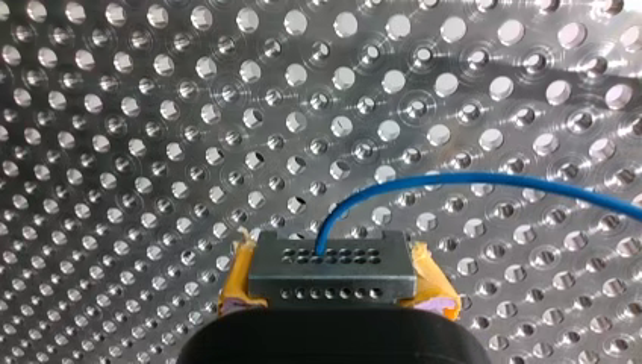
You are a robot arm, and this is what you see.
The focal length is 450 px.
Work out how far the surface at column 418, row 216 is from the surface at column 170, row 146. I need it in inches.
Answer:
Looks like 4.7 inches.
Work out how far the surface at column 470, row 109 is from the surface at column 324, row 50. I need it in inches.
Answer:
Looks like 2.4 inches.
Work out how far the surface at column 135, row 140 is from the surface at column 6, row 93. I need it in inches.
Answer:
Looks like 2.8 inches.
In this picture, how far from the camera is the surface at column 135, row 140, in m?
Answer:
Somewhere near 0.221 metres.
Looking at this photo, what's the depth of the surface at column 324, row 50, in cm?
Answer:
18.2 centimetres from the camera.
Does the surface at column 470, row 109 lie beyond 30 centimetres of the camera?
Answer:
Nope.
